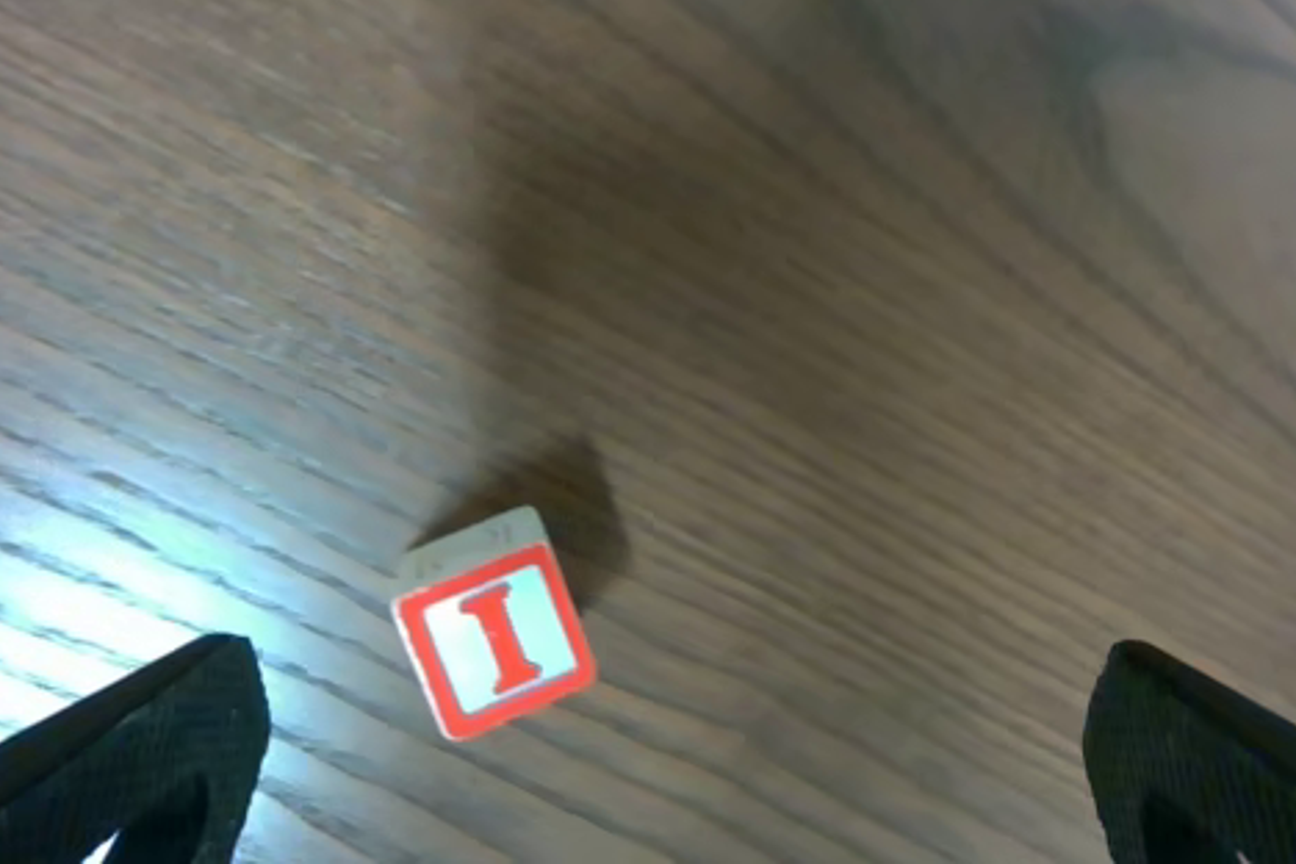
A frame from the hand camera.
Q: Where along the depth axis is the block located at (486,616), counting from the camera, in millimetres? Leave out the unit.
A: 164
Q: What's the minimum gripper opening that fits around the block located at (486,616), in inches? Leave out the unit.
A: 1.2
